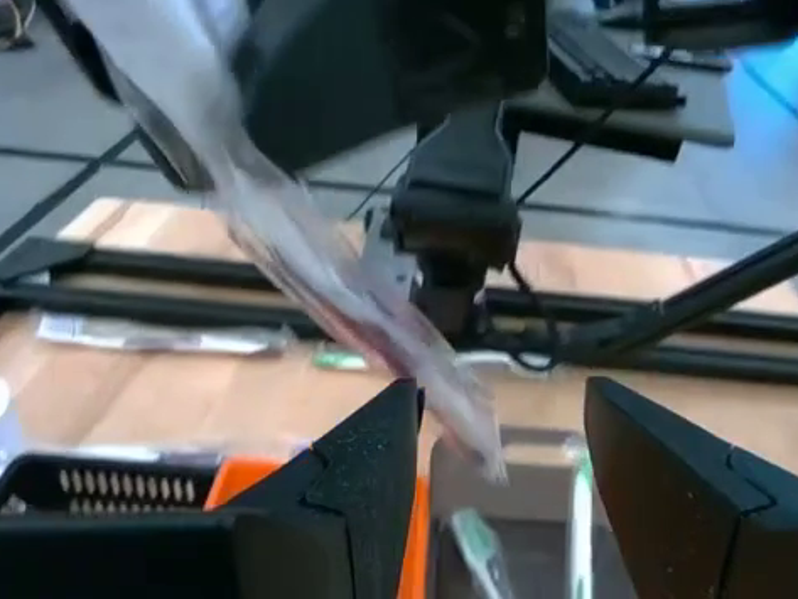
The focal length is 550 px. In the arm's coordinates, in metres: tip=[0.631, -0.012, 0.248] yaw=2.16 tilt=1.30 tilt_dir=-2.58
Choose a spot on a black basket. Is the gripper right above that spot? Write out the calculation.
Black basket: at (48, 483)
Going straight down, the gripper lands: below the picture
Gap right in the picture ≈ -0.214 m
Gap up in the picture ≈ 0.102 m
Picture right, in the arm's axes = (cos(yaw), sin(yaw)) = (cos(2.16), sin(2.16)) = (-0.556, 0.831)
Picture up, in the arm's axes = (-sin(yaw), cos(yaw)) = (-0.831, -0.556)
Move = gap right × picture right + gap up × picture up = -0.214 × (-0.556, 0.831) + 0.102 × (-0.831, -0.556) = (0.034, -0.235) m
Goal = tip + move = (0.631, -0.012) + (0.034, -0.235) = (0.665, -0.247) m
Length of the move = √(0.034² + (-0.235)²) = 0.237 m
Lined up (within 0.02 m)? 0.237 ≥ 0.02, so no
